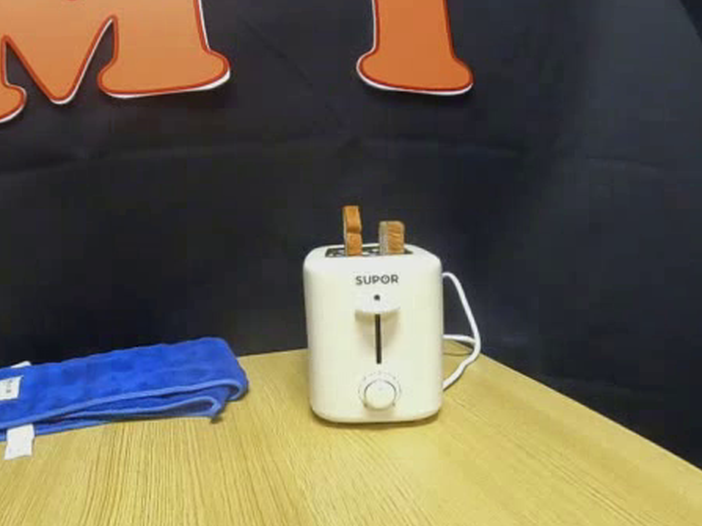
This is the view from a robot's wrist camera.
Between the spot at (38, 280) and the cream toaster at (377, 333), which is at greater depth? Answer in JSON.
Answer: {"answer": "spot at (38, 280)"}
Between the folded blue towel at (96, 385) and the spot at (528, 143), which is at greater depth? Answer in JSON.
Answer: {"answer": "spot at (528, 143)"}
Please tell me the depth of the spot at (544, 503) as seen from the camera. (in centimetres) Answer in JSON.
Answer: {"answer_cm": 29.1}
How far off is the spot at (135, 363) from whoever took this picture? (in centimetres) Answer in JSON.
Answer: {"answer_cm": 61.0}
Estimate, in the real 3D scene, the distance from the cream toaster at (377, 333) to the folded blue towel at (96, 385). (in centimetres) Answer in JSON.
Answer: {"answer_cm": 34.5}
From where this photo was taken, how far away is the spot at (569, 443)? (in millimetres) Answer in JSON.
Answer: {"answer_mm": 385}
